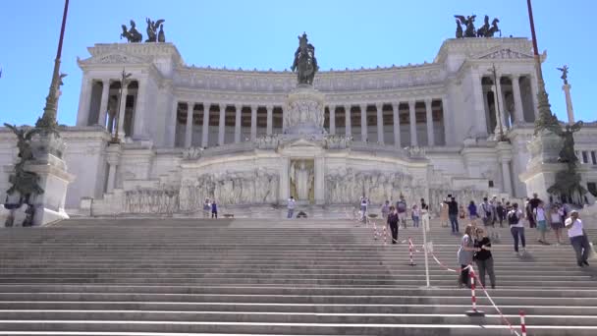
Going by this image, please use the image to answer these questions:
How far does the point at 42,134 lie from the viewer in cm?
2192

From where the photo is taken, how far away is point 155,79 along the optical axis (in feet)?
205

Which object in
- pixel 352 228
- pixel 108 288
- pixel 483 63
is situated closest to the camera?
pixel 108 288

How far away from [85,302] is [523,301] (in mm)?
9152

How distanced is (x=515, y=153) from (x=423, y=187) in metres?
17.0

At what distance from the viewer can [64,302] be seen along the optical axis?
1005cm

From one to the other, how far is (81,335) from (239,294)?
130 inches

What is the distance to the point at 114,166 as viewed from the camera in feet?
151

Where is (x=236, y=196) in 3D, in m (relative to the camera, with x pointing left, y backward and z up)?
(4.04, -30.50, -1.88)

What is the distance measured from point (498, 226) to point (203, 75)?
182 ft

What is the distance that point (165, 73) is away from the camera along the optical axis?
214 feet

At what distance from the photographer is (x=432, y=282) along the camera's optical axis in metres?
11.3

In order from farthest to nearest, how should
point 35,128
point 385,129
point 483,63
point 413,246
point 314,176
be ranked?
point 385,129 > point 483,63 > point 314,176 > point 35,128 > point 413,246

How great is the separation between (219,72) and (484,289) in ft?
208

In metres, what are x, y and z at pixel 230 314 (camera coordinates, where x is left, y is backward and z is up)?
(1.31, -9.05, -2.82)

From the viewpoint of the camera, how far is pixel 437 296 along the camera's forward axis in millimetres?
9953

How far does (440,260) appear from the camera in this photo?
13.5 m

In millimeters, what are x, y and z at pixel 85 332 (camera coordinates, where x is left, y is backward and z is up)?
(3807, -8430, -2945)

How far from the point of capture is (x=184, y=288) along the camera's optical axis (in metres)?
10.5

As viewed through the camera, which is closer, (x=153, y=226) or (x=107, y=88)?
(x=153, y=226)

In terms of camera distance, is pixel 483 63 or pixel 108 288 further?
pixel 483 63

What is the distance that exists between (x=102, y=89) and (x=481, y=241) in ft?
200

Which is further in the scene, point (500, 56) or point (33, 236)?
point (500, 56)
